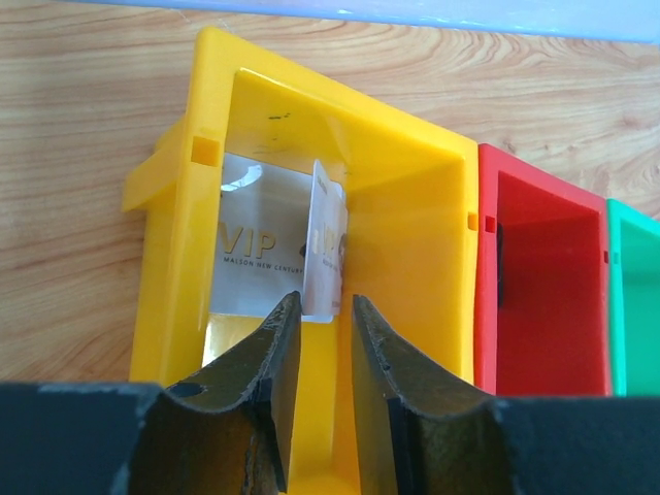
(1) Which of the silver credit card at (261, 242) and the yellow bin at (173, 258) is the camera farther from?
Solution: My answer is the silver credit card.
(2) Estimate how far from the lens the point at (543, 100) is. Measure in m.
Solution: 0.379m or so.
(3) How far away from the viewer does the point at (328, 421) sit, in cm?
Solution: That's 21.8cm.
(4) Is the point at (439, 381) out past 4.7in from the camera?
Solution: no
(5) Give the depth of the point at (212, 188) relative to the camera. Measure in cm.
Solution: Somewhere near 11.6cm.
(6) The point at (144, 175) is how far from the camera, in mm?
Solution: 153mm, roughly.
